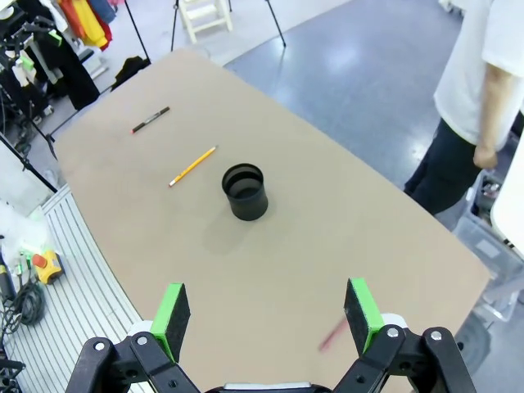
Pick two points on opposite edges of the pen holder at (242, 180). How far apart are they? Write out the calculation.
Real size ~ 12.0 cm
Edge pixels: (239, 164), (249, 220)
Size in the image = sqrt((249 - 239)**2 + (220 - 164)**2) = 57 px
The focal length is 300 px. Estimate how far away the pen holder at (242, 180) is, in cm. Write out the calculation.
Distance from the camera = focal length * real size / size in the image = 300 * 12.0 / 57 = 63.2 cm
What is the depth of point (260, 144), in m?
0.728
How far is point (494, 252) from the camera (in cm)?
130.4
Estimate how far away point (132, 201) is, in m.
0.693
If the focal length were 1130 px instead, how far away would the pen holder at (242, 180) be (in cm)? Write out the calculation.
Distance from the camera = focal length * real size / size in the image = 1130 * 12.0 / 57 = 237.9 cm
